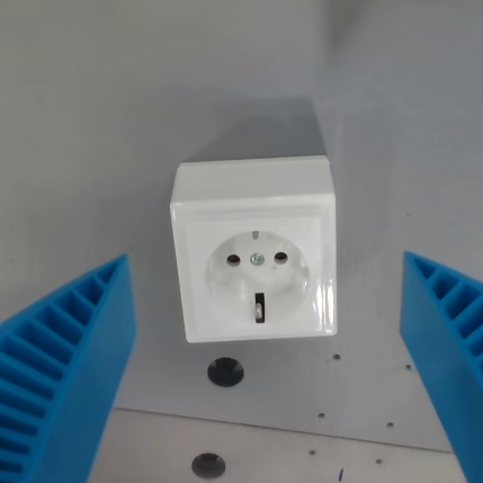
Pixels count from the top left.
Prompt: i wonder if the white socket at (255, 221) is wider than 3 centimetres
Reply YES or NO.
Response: YES

